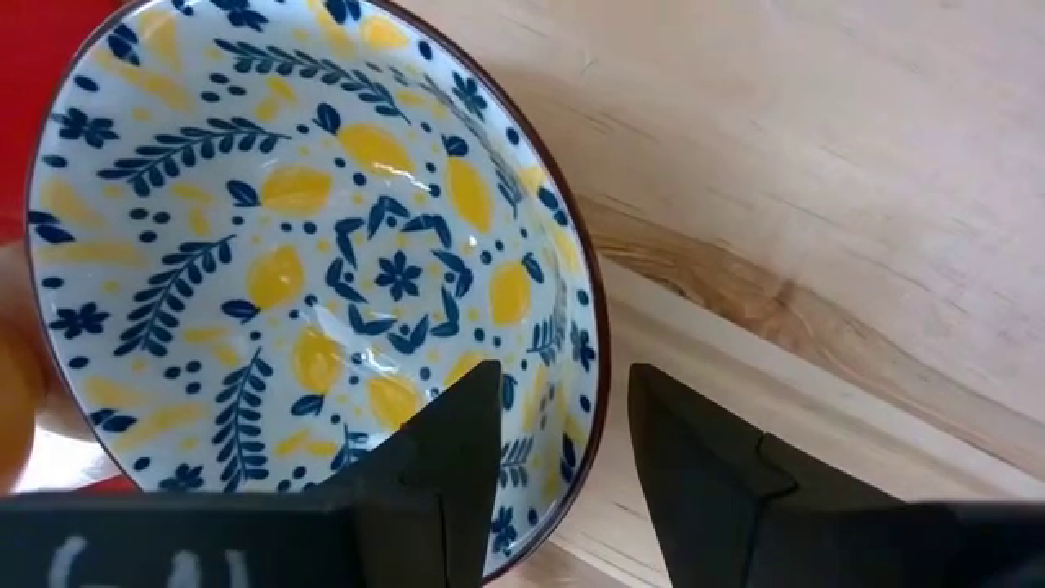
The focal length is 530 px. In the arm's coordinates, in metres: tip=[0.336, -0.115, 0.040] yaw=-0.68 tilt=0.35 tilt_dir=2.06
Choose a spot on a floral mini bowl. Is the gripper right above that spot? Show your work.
Floral mini bowl: at (311, 244)
Going straight down, the gripper lands at: (575, 391)
Offset right in the image ≈ -0.076 m
Offset up in the image ≈ 0.027 m
Image right, in the arm's axes = (cos(yaw), sin(yaw)) = (cos(-0.68), sin(-0.68)) = (0.778, -0.629)
Image up, in the arm's axes = (-sin(yaw), cos(yaw)) = (0.629, 0.778)
Move = offset right × image right + offset up × image up = -0.076 × (0.778, -0.629) + 0.027 × (0.629, 0.778) = (-0.042, 0.069) m
Target = tip + move = (0.336, -0.115) + (-0.042, 0.069) = (0.294, -0.046) m
Distance to move = √((-0.042)² + 0.069²) = 0.081 m
Lined up (within 0.02 m)? 0.081 ≥ 0.02, so no
